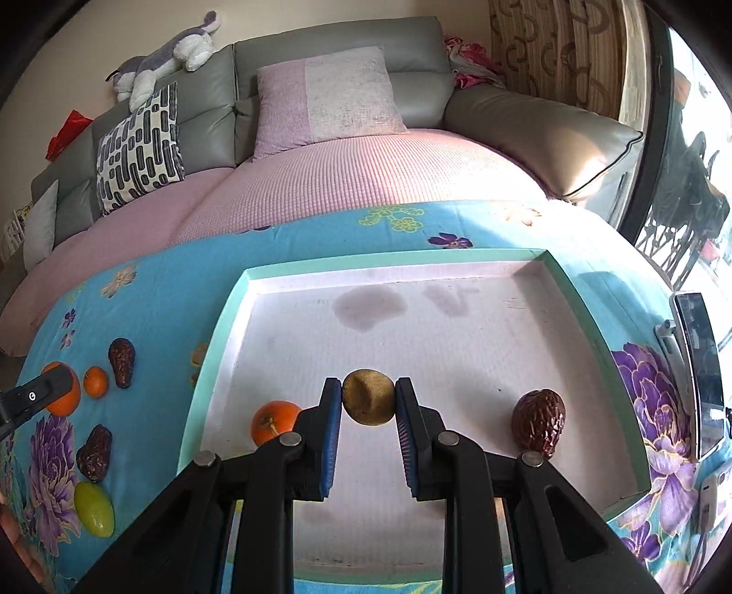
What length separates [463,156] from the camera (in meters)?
0.46

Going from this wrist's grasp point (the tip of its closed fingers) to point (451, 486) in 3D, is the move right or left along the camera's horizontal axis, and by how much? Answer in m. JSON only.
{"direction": "right", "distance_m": 0.022}

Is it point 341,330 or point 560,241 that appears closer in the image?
point 341,330

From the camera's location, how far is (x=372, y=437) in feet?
0.54

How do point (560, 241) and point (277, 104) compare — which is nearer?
point (560, 241)

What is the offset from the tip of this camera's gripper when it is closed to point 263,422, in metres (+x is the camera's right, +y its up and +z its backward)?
(-0.059, -0.025, -0.016)

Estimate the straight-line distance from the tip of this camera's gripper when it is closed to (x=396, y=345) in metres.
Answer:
0.08

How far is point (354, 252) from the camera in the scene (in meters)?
0.29

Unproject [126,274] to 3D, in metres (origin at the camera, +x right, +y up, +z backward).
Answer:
(-0.391, 0.065, -0.333)

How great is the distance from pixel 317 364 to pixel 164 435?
146 millimetres

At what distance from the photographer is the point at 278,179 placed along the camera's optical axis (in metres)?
0.47

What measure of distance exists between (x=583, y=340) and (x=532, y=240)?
0.16 m

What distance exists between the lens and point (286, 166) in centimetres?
51.2

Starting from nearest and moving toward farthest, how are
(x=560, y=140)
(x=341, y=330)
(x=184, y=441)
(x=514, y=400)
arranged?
1. (x=184, y=441)
2. (x=514, y=400)
3. (x=341, y=330)
4. (x=560, y=140)

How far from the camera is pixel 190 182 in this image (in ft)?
2.14

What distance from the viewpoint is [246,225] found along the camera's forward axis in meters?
0.39

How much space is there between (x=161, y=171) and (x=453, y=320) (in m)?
0.92

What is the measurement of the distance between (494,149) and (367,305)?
57.9 cm

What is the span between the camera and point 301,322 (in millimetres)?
233

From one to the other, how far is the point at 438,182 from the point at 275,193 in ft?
0.90

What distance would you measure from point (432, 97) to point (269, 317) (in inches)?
35.49

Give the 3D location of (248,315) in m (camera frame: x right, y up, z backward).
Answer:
(-0.107, -0.001, -0.243)

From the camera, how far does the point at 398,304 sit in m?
0.24

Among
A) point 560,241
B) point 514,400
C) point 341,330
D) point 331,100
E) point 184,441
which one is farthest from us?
point 331,100

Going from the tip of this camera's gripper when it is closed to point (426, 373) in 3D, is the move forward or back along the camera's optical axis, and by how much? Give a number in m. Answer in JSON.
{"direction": "forward", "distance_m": 0.061}

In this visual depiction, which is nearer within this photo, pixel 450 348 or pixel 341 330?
pixel 450 348

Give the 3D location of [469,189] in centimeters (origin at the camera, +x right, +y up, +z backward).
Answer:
(17.1, 20.4, -40.3)
